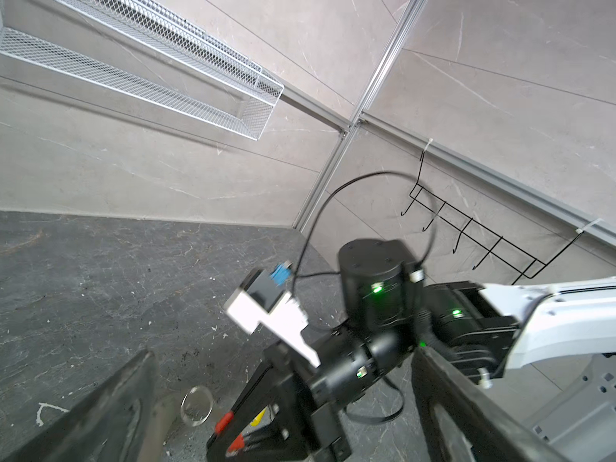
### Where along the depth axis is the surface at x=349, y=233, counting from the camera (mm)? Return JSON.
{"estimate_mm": 972}

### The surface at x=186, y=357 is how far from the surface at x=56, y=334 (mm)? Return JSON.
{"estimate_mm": 182}

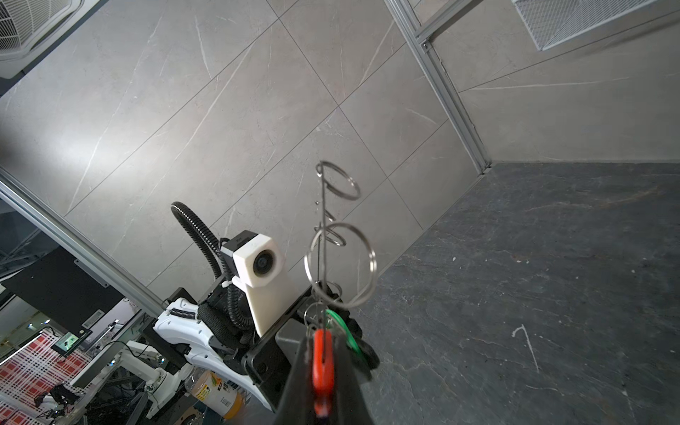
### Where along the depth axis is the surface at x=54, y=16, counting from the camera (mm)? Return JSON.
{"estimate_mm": 524}

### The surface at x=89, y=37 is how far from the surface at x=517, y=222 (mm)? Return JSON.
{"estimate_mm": 1056}

